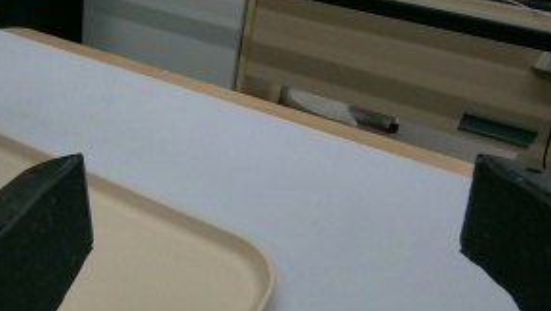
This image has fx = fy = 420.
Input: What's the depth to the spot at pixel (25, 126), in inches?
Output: 13.3 in
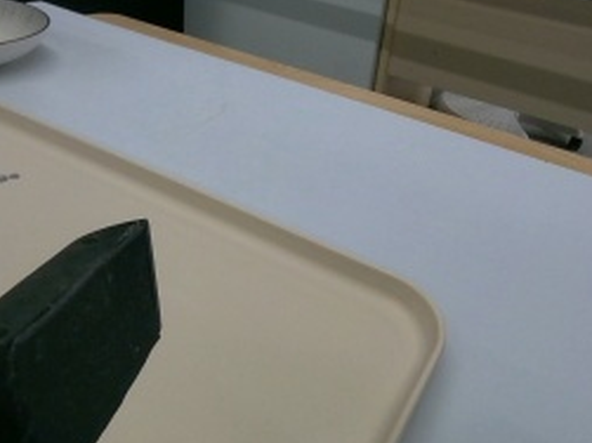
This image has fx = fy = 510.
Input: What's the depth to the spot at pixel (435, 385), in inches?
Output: 8.0 in
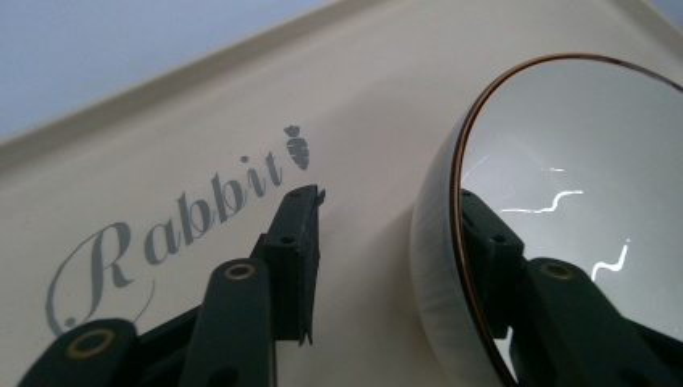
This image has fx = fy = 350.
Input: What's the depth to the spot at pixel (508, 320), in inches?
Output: 2.9 in
